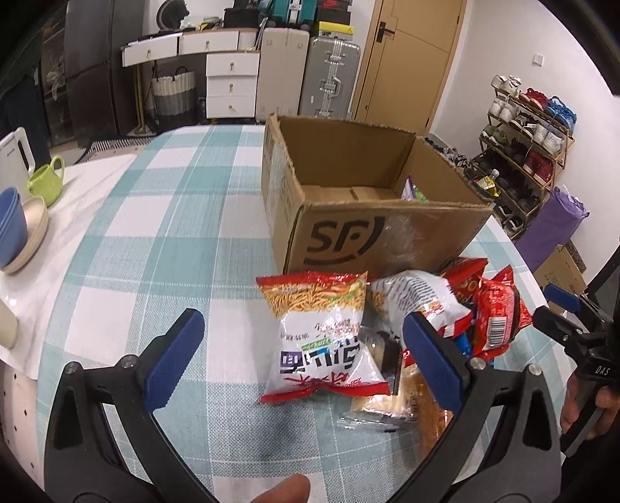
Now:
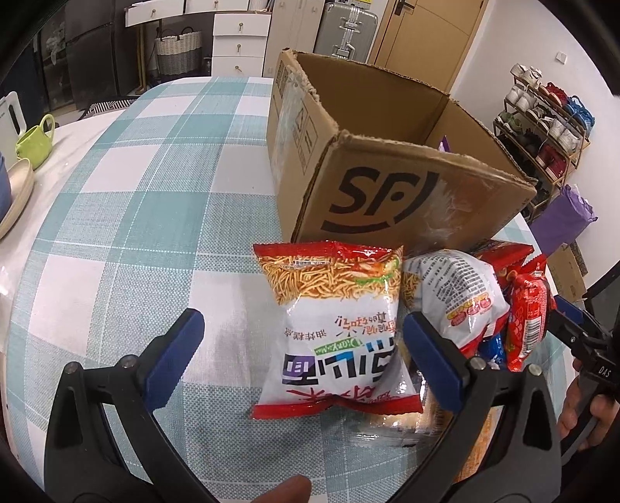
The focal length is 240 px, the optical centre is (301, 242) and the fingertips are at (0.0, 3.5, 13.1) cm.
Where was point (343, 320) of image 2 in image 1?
[320, 326]
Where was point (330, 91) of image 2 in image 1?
[308, 155]
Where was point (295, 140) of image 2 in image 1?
[281, 199]
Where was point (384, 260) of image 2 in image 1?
[351, 282]
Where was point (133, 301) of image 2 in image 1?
[163, 324]
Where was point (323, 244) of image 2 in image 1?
[306, 274]
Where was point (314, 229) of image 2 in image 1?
[298, 264]
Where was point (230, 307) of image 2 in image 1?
[240, 325]
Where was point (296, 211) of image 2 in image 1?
[284, 252]
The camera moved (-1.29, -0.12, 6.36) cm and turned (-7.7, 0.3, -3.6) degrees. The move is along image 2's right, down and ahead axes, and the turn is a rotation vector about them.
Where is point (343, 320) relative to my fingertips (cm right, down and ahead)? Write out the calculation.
Match in image 1: (320, 326)
Lens distortion: small
Without the rotation = (320, 326) rotated by (7.7, -0.3, 3.6) degrees = (314, 292)
Parallax in x = 314 − 343 = -29 px
Pixels from centre = 314 − 301 = 13 px
Depth = (focal length × move right − pixels from centre × move ahead) / parallax = (240 × (-1.29) − 13 × 6.36) / (-29) = (-309.6 − 82.68) / (-29) = -392.28 / (-29) = 13.5 cm
Right of the camera ≈ 2.5 cm
Down from the camera ≈ 4.7 cm
From the fingertips = (right, down, depth) − fingertips = (2.5, 4.7, 13.5) − (0.0, 3.5, 13.1) = (2.5, 1.2, 0.4) cm
Is that point where the fingertips would close? maybe
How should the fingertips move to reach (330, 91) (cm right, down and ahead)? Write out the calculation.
Match in image 1: (308, 155)
Lens distortion: too large to triangulate
Depth by eye ≈ 25.1 cm
Right of the camera ≈ 3.6 cm
Down from the camera ≈ -18.6 cm
From the fingertips = (right, down, depth) − fingertips = (3.6, -18.6, 25.1) − (0.0, 3.5, 13.1) = (3.6, -22.1, 12.0) cm
Is that point where the fingertips would close? no
